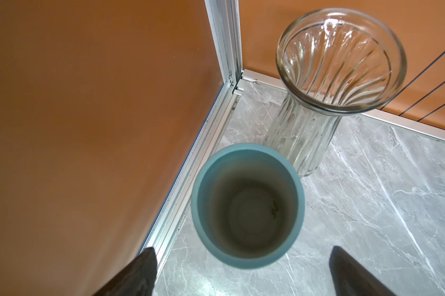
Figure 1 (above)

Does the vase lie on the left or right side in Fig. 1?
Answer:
right
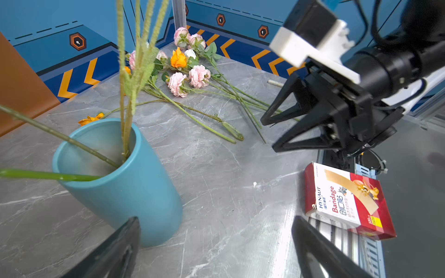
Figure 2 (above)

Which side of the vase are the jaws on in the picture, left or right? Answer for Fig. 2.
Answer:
right
